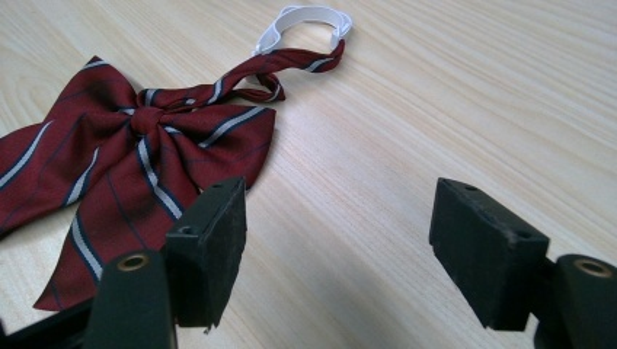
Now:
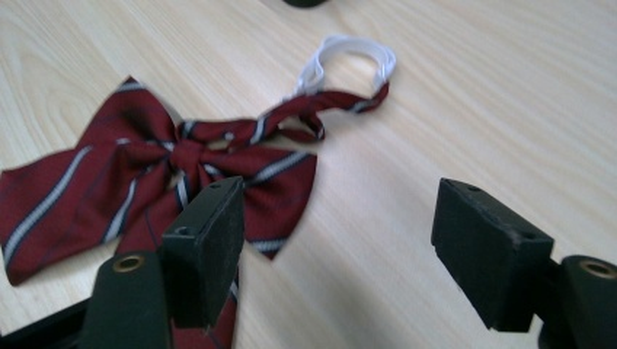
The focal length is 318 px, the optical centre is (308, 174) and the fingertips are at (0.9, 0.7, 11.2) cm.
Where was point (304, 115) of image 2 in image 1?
[261, 74]
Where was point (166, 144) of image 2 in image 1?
[127, 110]
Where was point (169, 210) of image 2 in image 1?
[131, 170]
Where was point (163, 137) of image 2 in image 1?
[125, 105]
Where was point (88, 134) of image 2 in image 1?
[54, 109]
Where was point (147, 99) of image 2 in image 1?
[111, 74]
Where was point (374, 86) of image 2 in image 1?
[332, 47]
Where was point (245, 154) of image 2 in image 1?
[203, 113]
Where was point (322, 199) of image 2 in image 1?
[282, 152]
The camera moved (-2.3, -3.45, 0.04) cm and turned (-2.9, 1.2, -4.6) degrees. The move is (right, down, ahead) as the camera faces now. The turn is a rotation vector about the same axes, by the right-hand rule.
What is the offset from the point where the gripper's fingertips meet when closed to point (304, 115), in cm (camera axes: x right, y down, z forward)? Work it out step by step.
Same point in image 1: (261, 74)
Lens distortion: small
Without the rotation = (261, 74) rotated by (2.9, -1.2, 4.6) degrees = (262, 52)
Parallax in y = 52 - 115 = -63 px
Pixels from centre = 52 - 174 = -122 px
Depth = (focal length × move down - pixels from centre × move ahead) / parallax = (318 × (-3.45) - (-122) × 0.04) / (-63) = (-1097.1 - (-4.88)) / (-63) = -1092.22 / (-63) = 17.3 cm
Right of the camera = (x - centre x) × depth / focal length = (304 - 308) × 17.3 / 318 = -0.2 cm
Down from the camera = (y - centre y) × depth / focal length = (115 - 174) × 17.3 / 318 = -3.2 cm
Offset = (right, down, depth) - fingertips = (-0.2, -3.2, 17.3) - (0.9, 0.7, 11.2) = (-1.1, -3.9, 6.1) cm
Between the fingers? no
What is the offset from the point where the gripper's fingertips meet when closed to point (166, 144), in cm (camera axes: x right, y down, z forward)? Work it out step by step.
Same point in image 1: (127, 110)
Lens distortion: small
Without the rotation = (127, 110) rotated by (2.9, -1.2, 4.6) degrees = (122, 77)
Parallax in y = 77 - 144 = -67 px
Pixels from centre = 77 - 174 = -97 px
Depth = (focal length × move down - pixels from centre × move ahead) / parallax = (318 × (-3.45) - (-97) × 0.04) / (-67) = (-1097.1 - (-3.88)) / (-67) = -1093.22 / (-67) = 16.3 cm
Right of the camera = (x - centre x) × depth / focal length = (166 - 308) × 16.3 / 318 = -7.3 cm
Down from the camera = (y - centre y) × depth / focal length = (144 - 174) × 16.3 / 318 = -1.5 cm
Offset = (right, down, depth) - fingertips = (-7.3, -1.5, 16.3) - (0.9, 0.7, 11.2) = (-8.2, -2.2, 5.1) cm
Between the fingers? no
